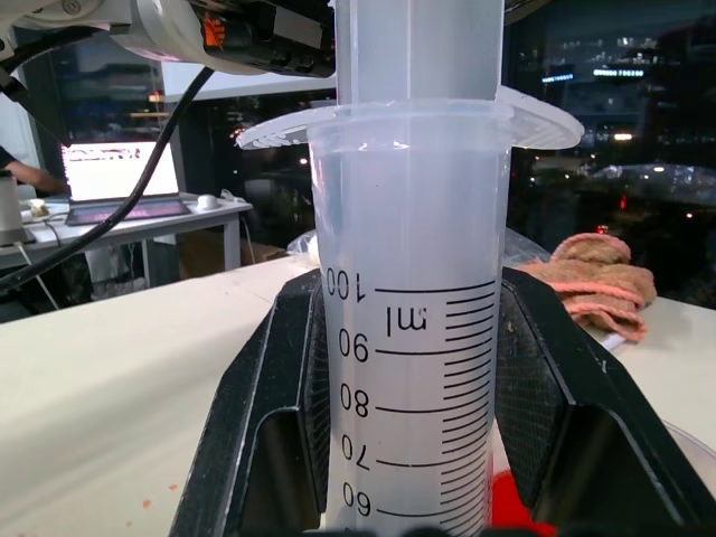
Operator: What's the z-distance of the spot at 489,386 from the camera? [centimeters]
Robot: approx. 7.6 cm
Operator: Depth of the spot at 572,282 from the viewer? [centimeters]
Robot: approx. 52.5 cm
Operator: How far is the spot at 489,386 from the spot at 303,416? [centimeters]
Robot: approx. 3.3 cm
Operator: Would the spot at 303,416 be more than 10 cm from the camera in this shot? Return a boolean.
Robot: false
Operator: Does the spot at 414,352 sit beyond the 9.7 cm mark from the camera? Return a boolean.
Robot: false
